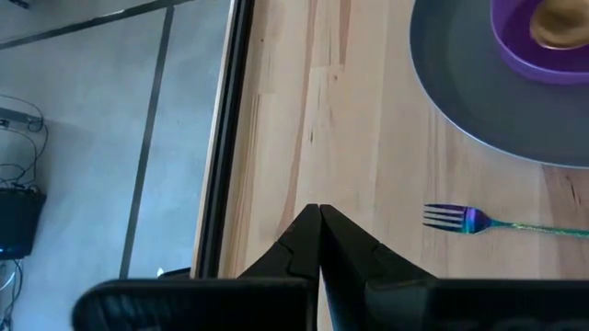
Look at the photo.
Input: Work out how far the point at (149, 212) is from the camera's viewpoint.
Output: 1618 mm
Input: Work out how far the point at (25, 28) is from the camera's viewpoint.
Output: 2761 mm
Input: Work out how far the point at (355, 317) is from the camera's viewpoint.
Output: 65 mm
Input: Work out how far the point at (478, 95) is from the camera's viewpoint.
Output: 277 mm
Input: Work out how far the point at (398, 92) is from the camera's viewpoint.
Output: 312 mm
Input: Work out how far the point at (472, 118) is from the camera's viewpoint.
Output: 274 mm
